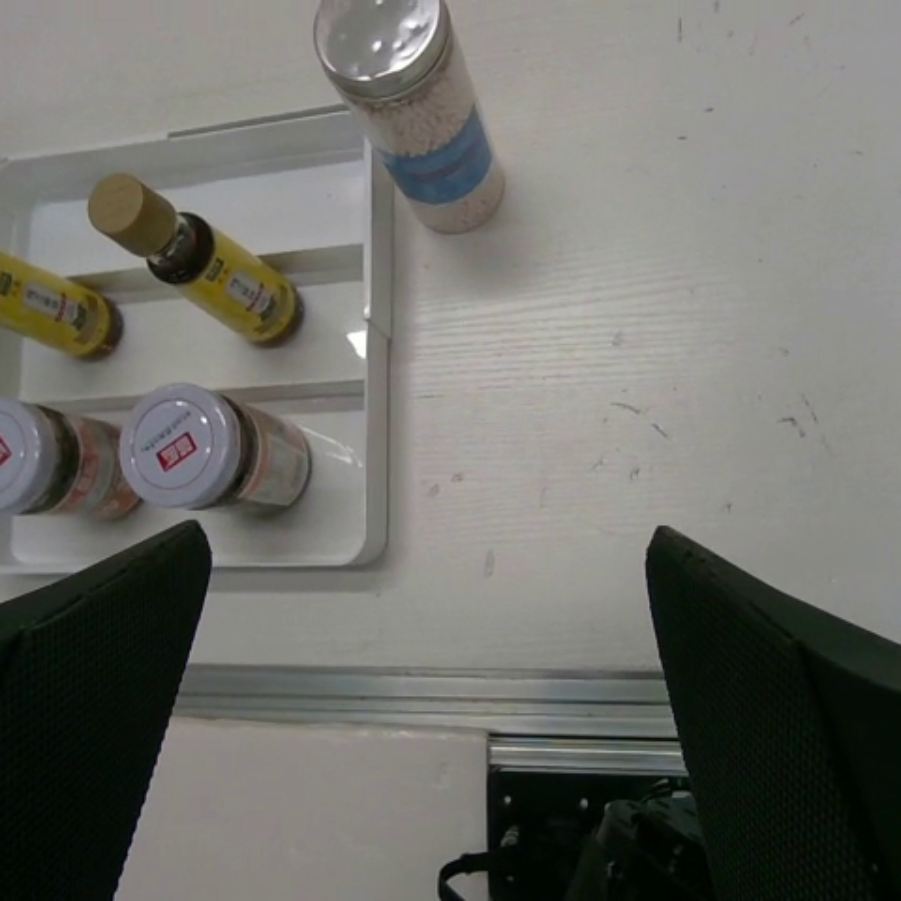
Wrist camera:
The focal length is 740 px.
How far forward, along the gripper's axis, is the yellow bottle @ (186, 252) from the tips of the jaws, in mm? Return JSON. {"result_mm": 212}
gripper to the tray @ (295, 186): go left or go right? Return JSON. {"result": "left"}
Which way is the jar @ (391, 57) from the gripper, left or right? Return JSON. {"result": "left"}
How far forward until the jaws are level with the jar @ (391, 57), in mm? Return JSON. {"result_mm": 239}
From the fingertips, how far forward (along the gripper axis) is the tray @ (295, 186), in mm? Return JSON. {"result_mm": 348}
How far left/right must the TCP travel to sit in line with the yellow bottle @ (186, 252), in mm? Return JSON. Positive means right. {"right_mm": -123}
